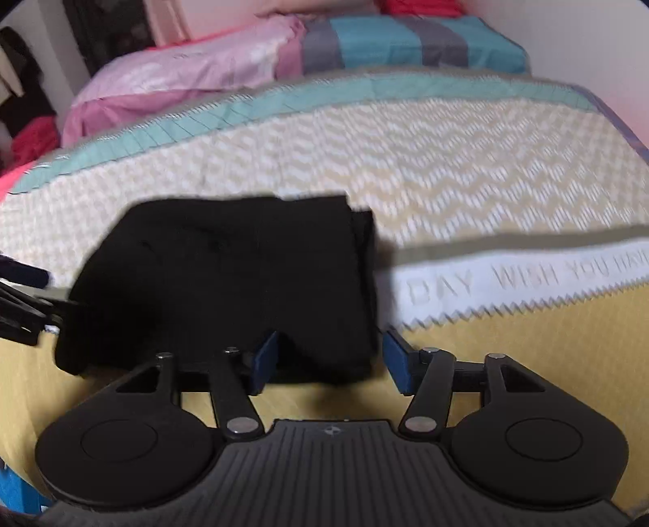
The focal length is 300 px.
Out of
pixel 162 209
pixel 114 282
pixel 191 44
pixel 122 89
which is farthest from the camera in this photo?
pixel 191 44

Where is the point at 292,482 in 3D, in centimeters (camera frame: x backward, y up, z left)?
(-4.2, -3.7, 0.6)

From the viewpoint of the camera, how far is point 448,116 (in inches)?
14.41

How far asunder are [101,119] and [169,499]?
138.2cm

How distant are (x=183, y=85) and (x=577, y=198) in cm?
113.5

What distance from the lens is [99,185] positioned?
1.463 ft

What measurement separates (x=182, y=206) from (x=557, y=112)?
22.79 inches

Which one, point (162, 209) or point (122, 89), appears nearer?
point (162, 209)

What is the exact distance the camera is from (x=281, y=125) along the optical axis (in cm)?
42.6

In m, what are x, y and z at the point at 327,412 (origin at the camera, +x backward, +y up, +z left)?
(-0.178, -0.094, 0.000)

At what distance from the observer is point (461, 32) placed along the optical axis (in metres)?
0.818

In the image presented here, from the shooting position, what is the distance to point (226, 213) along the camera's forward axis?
26.5 cm

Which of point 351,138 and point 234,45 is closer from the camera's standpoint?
point 351,138

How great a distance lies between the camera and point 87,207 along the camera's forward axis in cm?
41.5

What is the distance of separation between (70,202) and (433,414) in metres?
0.670

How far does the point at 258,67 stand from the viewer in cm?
83.0

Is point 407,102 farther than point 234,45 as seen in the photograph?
No

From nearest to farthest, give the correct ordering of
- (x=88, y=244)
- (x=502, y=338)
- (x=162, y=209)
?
(x=502, y=338) → (x=162, y=209) → (x=88, y=244)

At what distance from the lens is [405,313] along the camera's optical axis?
8.39 inches

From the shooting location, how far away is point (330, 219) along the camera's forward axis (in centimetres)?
21.9

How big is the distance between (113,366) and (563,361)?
1.220 feet

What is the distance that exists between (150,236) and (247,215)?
0.348 ft

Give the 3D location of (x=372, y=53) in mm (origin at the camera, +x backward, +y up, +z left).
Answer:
(-799, 681, -144)
